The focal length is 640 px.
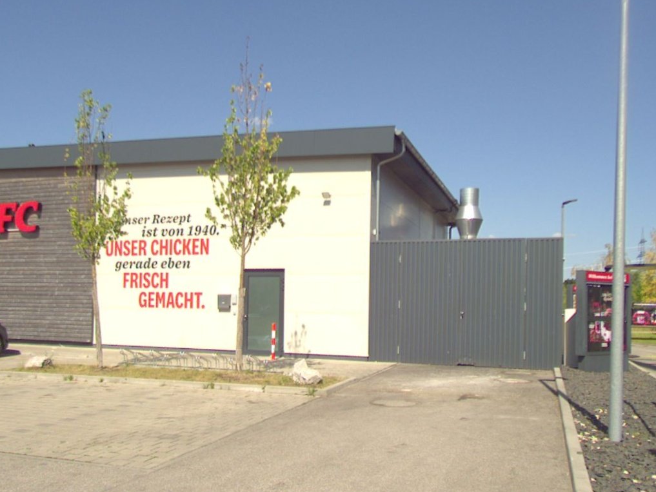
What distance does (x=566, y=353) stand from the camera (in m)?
15.4

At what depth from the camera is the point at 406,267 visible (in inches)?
639

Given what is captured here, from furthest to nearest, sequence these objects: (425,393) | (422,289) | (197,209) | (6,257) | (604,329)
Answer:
1. (6,257)
2. (197,209)
3. (422,289)
4. (604,329)
5. (425,393)

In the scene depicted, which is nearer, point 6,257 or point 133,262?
point 133,262

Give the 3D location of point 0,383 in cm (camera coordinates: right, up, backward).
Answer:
(-611, -250, -1150)

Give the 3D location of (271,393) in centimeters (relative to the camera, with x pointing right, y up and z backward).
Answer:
(-96, -240, -1063)

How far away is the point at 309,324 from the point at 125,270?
6.01 metres

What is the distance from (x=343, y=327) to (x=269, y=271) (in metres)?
2.56

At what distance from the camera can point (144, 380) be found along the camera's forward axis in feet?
37.5

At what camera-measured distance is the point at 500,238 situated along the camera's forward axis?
15.6 meters

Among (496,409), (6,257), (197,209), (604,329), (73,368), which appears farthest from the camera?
(6,257)

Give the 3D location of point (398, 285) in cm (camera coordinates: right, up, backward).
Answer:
(175, -99, -1626)

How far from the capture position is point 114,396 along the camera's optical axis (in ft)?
33.1

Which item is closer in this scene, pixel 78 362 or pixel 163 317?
pixel 78 362

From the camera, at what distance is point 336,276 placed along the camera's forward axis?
1674 cm

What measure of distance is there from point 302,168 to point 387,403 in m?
8.91

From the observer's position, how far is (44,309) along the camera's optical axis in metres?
19.6

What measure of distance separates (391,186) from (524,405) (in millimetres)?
10277

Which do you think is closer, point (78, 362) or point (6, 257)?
point (78, 362)

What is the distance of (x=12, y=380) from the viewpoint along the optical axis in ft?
39.6

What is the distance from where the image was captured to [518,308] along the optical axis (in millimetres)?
15377

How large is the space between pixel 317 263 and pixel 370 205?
2002 mm

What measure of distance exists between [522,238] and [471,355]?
2942 millimetres
